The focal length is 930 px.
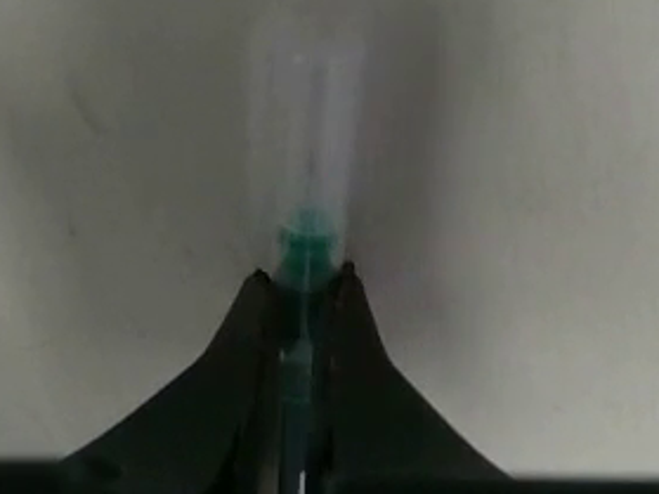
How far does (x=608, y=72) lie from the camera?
0.12 m

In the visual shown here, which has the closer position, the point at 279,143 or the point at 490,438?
the point at 279,143

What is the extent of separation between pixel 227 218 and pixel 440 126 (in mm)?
37

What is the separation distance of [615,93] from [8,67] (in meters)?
0.09

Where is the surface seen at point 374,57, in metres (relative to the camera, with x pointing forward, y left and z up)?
(0.124, -0.006, 0.026)

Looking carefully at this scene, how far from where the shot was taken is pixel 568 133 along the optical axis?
12.8cm

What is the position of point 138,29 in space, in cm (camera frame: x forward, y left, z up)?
(12.5, 2.6, 3.0)

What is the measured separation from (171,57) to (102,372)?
6.8 centimetres

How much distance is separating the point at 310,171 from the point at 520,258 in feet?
0.12

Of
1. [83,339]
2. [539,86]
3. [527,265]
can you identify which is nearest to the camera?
[539,86]

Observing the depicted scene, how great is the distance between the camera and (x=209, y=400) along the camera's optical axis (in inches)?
3.71

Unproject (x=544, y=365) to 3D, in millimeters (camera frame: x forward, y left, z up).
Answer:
(158, -36, -20)

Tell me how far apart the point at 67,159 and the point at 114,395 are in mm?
53

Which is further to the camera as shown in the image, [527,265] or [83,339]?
[83,339]

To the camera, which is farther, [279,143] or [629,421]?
[629,421]

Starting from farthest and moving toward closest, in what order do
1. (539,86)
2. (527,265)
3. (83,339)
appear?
(83,339) > (527,265) > (539,86)

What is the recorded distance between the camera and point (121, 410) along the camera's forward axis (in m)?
0.18

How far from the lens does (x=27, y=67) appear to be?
0.431 feet

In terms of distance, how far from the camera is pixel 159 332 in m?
0.16

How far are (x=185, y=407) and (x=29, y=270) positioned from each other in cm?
7.5

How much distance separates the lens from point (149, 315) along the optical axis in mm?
160

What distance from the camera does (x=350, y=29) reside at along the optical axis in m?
0.12

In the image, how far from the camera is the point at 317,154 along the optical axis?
135mm
